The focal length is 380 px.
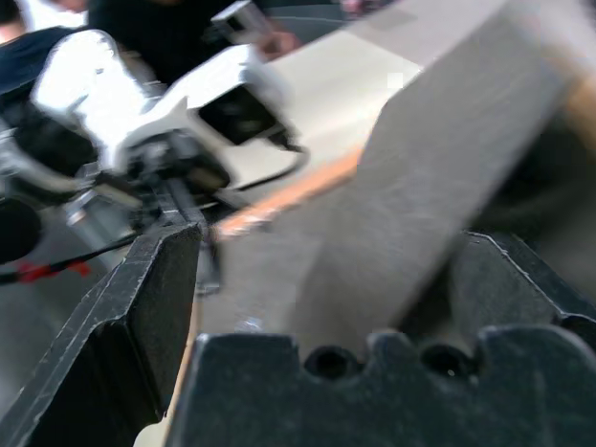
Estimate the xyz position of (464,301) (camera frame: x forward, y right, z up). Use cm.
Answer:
(9.4, 4.1, -1.9)

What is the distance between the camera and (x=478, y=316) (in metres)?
0.087

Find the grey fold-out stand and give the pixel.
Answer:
(419, 206)

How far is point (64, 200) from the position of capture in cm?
31.1

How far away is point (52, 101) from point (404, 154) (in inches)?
9.69

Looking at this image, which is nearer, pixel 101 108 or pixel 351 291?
pixel 351 291

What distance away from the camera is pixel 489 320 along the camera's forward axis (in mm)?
83

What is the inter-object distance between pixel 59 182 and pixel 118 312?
0.282 m

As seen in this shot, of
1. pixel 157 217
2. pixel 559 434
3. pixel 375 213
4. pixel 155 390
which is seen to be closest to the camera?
pixel 559 434

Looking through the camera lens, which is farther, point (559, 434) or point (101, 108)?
point (101, 108)

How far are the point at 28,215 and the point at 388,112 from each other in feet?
0.980

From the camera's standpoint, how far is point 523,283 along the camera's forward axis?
0.072 metres

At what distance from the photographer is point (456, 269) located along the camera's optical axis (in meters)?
0.098

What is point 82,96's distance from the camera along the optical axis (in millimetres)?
249

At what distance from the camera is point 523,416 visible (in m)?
0.040

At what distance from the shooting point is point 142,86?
0.261 metres

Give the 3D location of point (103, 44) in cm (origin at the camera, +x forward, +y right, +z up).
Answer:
(26.1, -13.7, 12.6)

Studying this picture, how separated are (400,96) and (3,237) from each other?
315 millimetres
